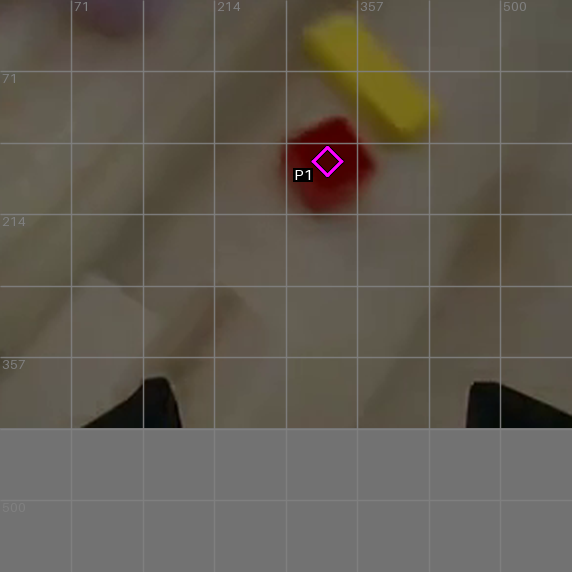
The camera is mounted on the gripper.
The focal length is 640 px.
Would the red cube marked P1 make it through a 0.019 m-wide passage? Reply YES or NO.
NO
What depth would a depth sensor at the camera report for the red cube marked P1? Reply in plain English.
About 0.281 m.
